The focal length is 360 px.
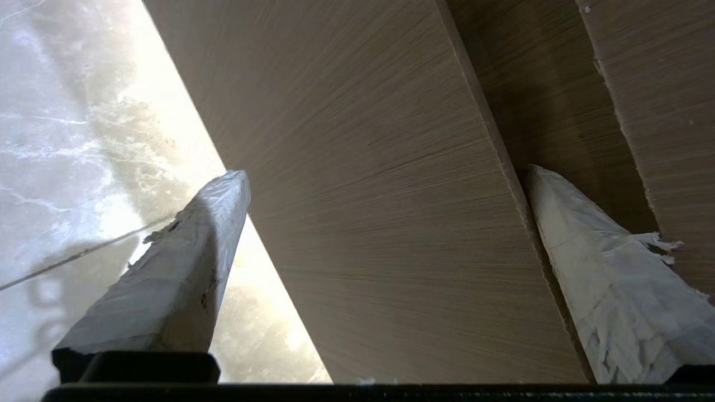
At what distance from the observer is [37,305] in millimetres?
374

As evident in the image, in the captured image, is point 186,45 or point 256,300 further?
point 256,300

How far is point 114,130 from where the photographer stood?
43.0 centimetres

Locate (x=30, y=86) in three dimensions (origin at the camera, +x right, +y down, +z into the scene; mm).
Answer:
(-361, -126, 400)

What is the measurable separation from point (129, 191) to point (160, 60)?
0.177m

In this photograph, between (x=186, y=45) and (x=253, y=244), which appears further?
(x=253, y=244)

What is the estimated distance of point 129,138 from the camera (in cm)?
43.6

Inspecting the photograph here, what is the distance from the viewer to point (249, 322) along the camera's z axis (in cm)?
46.7

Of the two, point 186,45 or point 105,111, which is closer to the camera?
point 186,45

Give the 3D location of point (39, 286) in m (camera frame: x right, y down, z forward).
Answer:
(-0.333, 0.088, 0.377)

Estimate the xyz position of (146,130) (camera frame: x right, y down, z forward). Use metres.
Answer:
(-0.262, -0.087, 0.446)

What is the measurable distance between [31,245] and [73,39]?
9.48 inches

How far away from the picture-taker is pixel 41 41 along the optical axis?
411mm

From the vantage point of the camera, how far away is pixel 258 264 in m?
0.484

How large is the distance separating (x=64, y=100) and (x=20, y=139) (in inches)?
2.39

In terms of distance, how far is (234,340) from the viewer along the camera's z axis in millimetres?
455

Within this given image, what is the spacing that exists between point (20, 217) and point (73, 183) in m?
0.056

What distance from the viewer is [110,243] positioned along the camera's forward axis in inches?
16.17

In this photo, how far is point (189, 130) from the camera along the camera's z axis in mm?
469

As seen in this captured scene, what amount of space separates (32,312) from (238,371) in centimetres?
22.3

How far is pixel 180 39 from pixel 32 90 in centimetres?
24.6
